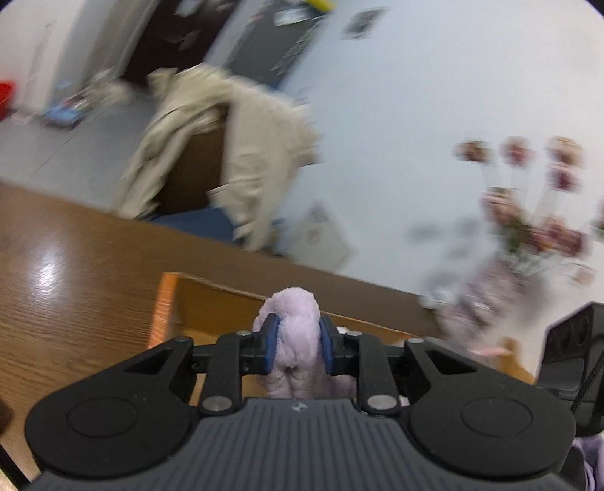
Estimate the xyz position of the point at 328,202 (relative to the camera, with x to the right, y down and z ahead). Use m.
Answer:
(0.132, -0.239, 1.363)

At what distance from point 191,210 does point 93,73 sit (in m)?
2.94

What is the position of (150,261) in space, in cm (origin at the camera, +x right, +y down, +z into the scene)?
(-18.0, 1.1, 30.3)

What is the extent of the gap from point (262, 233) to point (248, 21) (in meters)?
3.84

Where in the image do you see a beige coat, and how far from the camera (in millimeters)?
(234, 144), 788 millimeters

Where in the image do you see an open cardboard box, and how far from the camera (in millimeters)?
[196, 302], 245 millimeters

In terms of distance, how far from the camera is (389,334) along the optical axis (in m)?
0.35

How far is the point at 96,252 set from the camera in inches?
10.17

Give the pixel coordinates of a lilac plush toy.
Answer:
(298, 321)

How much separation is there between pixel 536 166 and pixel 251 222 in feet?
3.00

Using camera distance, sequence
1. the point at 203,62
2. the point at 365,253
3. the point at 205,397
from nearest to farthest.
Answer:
the point at 205,397 → the point at 365,253 → the point at 203,62

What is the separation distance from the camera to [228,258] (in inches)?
15.65

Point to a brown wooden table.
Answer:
(76, 264)

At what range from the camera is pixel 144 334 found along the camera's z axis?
0.754ft

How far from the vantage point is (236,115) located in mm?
753

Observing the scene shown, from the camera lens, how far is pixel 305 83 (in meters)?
1.95

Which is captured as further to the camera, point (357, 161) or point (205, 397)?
point (357, 161)

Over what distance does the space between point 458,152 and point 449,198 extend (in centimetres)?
17.5

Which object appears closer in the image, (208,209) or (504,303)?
(504,303)

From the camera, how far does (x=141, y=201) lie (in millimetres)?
728

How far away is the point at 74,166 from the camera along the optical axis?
1.34m
